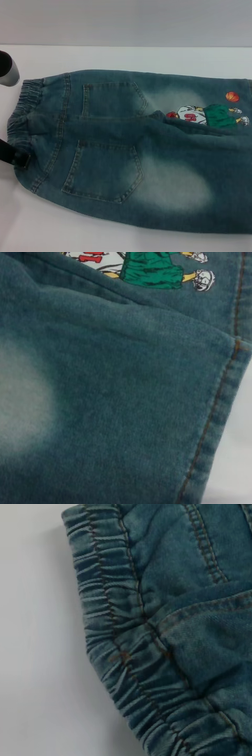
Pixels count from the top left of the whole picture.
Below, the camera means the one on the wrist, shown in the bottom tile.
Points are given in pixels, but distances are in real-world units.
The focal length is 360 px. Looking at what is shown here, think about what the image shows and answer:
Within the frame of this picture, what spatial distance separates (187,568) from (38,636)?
117 millimetres

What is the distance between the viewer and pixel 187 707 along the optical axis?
22.8cm

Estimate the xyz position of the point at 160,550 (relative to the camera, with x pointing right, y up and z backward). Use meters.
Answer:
(0.026, 0.058, -0.266)

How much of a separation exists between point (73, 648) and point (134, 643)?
4.5 centimetres

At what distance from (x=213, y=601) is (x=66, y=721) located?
4.95 inches

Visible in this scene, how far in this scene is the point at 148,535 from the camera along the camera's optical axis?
270 mm

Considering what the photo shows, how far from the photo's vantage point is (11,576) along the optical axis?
28.0 centimetres

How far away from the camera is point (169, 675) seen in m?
0.234

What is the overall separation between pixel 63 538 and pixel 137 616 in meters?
0.093

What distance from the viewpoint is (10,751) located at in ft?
0.774

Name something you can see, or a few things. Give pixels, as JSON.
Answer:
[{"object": "elastic band", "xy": [120, 657]}]

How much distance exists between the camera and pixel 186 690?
9.13 inches

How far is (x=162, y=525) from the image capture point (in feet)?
0.896

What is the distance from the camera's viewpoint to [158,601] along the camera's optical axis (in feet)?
0.833

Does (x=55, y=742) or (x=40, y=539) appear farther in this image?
(x=40, y=539)

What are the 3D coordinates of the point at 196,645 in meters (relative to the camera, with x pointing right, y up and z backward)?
(0.045, -0.010, -0.233)
